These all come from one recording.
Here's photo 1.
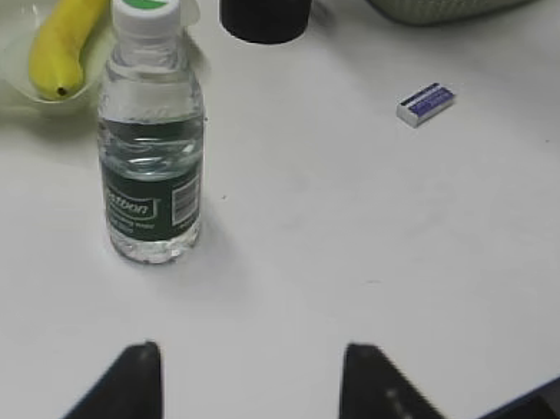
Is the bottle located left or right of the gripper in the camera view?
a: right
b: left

b

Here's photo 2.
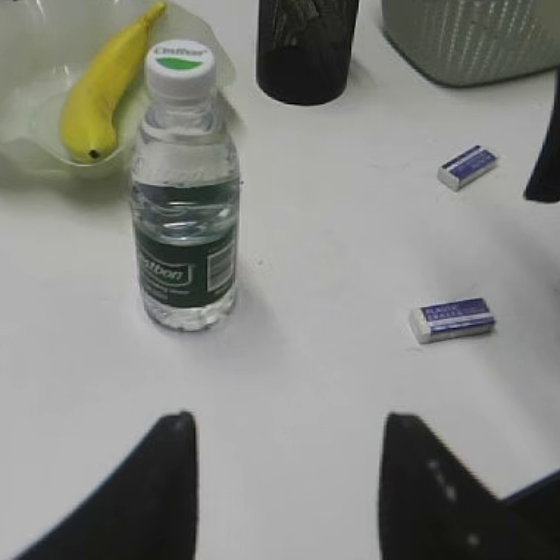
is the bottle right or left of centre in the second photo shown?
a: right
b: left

b

